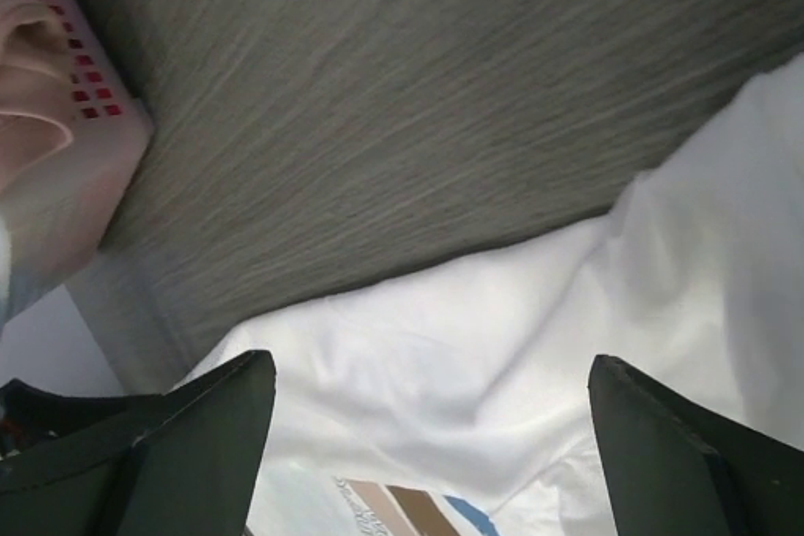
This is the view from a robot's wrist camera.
(1) Is the cloth at (2,63) positioned to the left or right of the gripper in this frame?
Solution: left
(2) Camera distance of the cloth at (2,63)?
Solution: 26.4 cm
